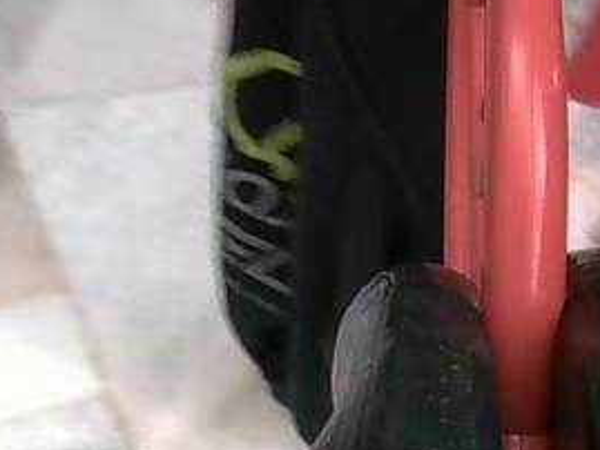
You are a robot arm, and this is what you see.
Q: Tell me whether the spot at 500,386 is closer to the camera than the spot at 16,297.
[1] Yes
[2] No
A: [1] Yes
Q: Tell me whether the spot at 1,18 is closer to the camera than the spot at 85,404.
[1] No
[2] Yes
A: [1] No
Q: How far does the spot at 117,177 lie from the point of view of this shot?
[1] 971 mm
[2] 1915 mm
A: [1] 971 mm
